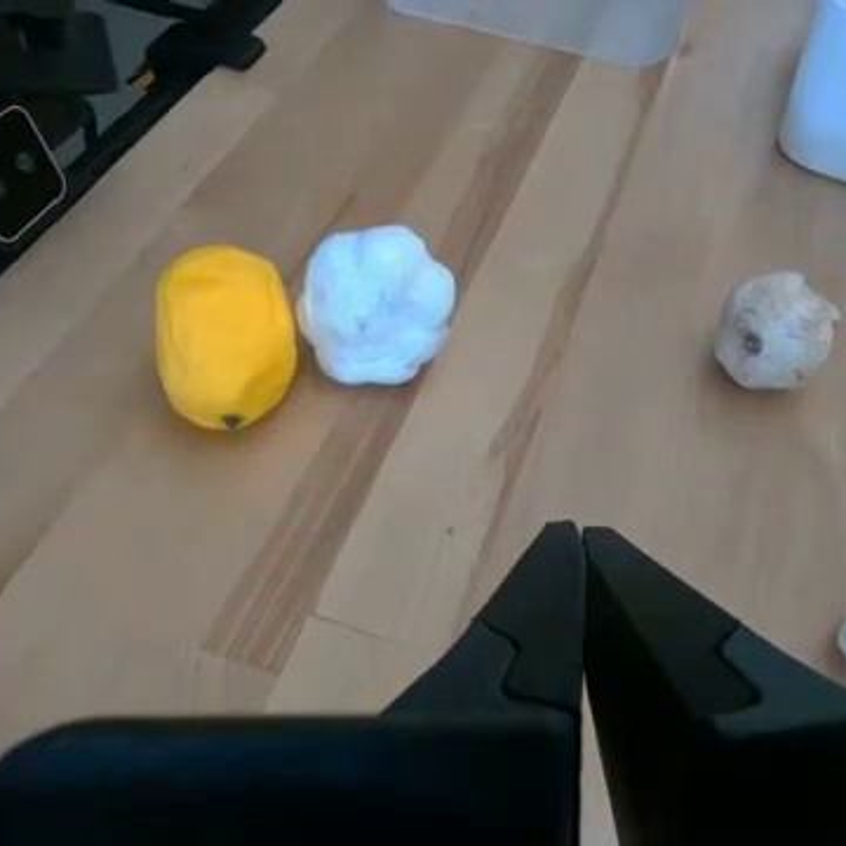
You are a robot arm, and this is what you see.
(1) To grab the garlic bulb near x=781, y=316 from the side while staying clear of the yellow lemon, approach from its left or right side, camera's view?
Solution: right
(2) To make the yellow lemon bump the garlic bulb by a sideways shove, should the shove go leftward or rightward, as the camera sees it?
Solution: rightward
